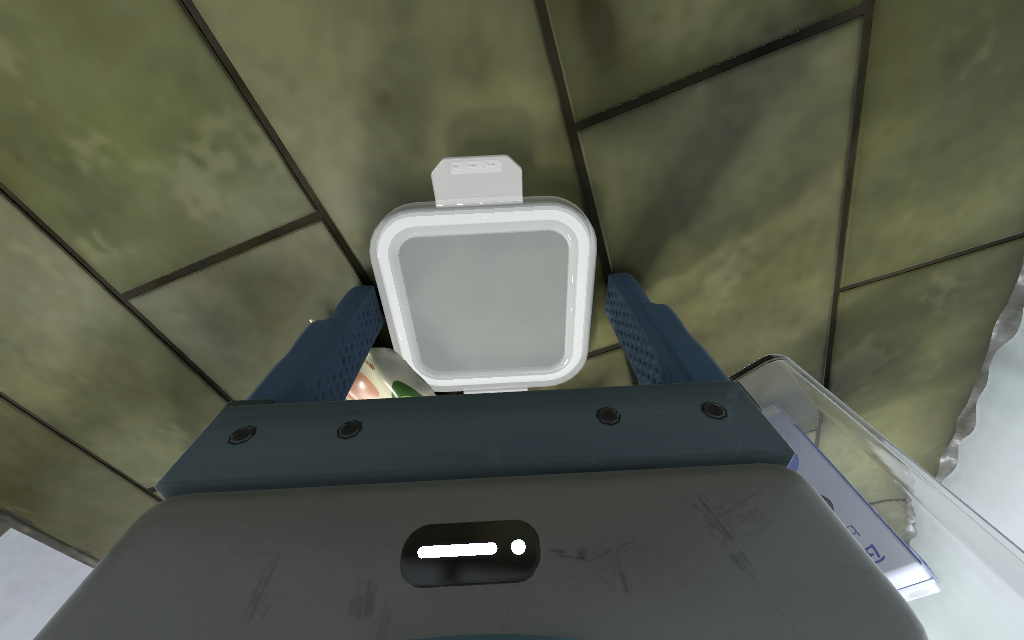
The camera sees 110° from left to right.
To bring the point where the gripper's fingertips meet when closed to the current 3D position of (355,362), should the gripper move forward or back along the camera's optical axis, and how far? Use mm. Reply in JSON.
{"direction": "back", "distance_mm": 28}

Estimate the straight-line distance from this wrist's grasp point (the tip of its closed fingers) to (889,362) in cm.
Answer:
21.5

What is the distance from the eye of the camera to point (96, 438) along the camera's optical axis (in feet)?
0.671

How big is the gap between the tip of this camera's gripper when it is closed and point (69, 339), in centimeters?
20.0

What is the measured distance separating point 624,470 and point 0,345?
0.282 m

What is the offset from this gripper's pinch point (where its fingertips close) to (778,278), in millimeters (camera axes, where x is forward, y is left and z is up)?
(2, -130, 9)

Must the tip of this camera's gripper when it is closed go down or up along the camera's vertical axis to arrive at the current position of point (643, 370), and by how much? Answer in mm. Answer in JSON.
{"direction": "down", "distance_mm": 27}

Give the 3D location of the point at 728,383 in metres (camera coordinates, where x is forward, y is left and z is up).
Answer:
(0.077, -0.046, -0.014)

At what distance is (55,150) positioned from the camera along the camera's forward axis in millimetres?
130

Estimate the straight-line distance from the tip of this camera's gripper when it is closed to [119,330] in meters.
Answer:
0.175

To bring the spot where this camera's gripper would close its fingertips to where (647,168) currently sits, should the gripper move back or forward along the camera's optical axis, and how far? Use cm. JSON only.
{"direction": "back", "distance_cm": 2.4}

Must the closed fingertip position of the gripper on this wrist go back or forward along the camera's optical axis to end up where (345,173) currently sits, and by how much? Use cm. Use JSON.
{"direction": "back", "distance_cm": 2.7}

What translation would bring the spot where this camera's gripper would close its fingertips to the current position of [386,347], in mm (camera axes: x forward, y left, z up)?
(15, 53, -23)

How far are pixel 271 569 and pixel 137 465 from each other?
0.261 metres

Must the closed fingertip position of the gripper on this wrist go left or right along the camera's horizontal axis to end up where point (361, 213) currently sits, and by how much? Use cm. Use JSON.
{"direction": "left", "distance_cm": 5.1}

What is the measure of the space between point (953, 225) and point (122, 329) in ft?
1.222

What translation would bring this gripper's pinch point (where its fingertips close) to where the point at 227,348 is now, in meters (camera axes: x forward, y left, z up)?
(0.012, 0.129, -0.023)

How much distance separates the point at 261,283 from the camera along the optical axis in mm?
159

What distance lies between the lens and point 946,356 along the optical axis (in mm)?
193

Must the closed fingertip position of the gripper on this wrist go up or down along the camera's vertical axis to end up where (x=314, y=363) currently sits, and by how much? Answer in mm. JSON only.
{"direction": "down", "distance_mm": 23}
